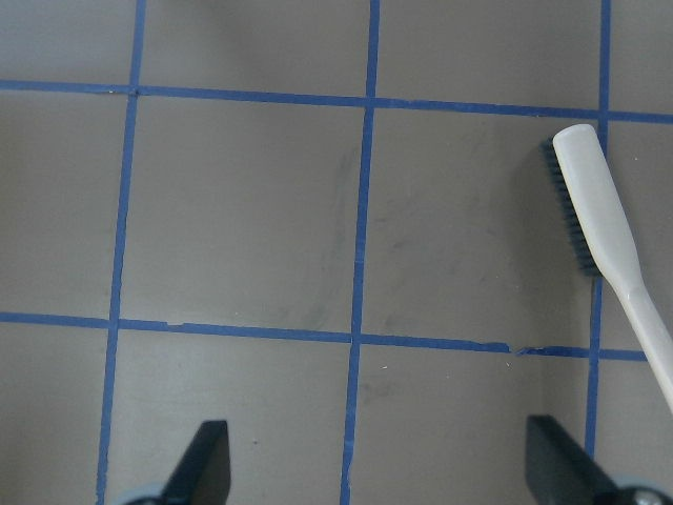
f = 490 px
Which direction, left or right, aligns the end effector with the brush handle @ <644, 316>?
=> Looks like right.
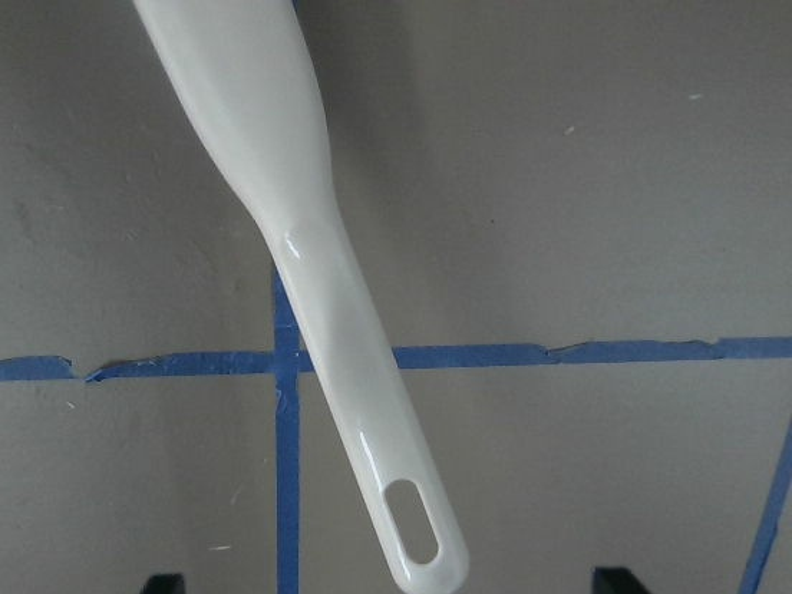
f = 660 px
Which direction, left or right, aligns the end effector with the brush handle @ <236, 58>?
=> Looks like left.
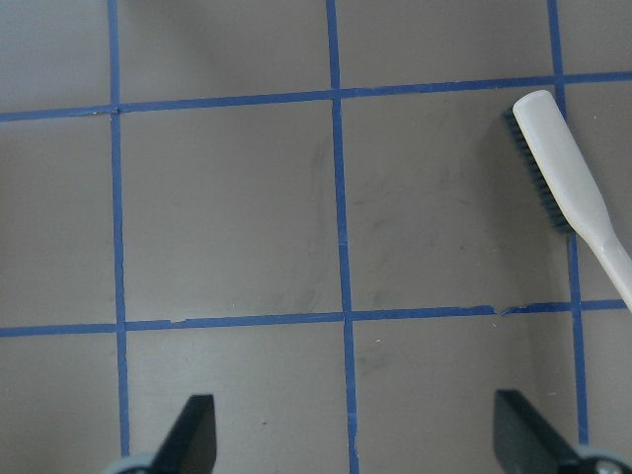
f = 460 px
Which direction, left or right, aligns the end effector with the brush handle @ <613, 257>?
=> Looks like right.
